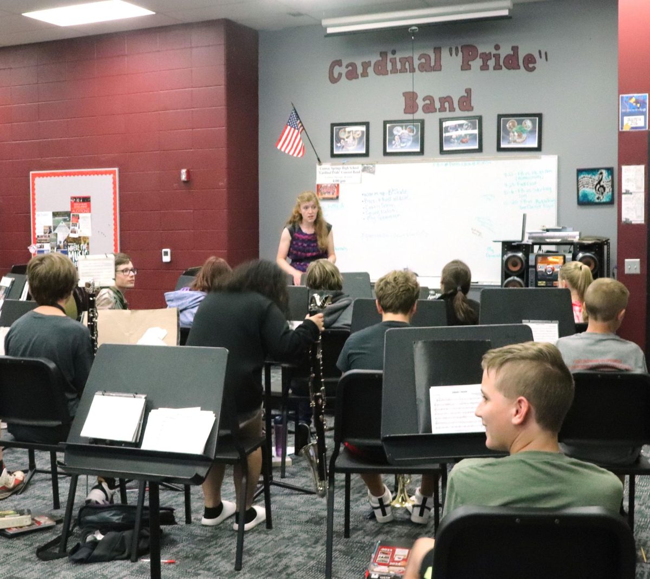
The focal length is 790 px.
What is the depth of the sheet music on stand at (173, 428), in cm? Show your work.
Endpoints: (144, 431), (211, 431)
True size ≈ 20.9 cm
Size in the image = 211 - 144 = 67 px
Depth = focal length * true size / size in the image = 790 * 20.9 / 67 = 246.4 cm
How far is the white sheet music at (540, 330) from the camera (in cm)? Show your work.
Endpoints: (522, 322), (558, 323)
True size ≈ 16.5 cm
Size in the image = sqrt((558 - 522)^2 + (323 - 322)^2) = 36 px
Depth = focal length * true size / size in the image = 790 * 16.5 / 36 = 362.1 cm
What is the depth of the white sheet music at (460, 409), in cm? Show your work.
Endpoints: (429, 399), (481, 399)
True size ≈ 16.6 cm
Size in the image = 481 - 429 = 52 px
Depth = focal length * true size / size in the image = 790 * 16.6 / 52 = 252.2 cm
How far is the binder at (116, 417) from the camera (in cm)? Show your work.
Endpoints: (85, 419), (143, 419)
True size ≈ 18.4 cm
Size in the image = 143 - 85 = 58 px
Depth = focal length * true size / size in the image = 790 * 18.4 / 58 = 250.6 cm
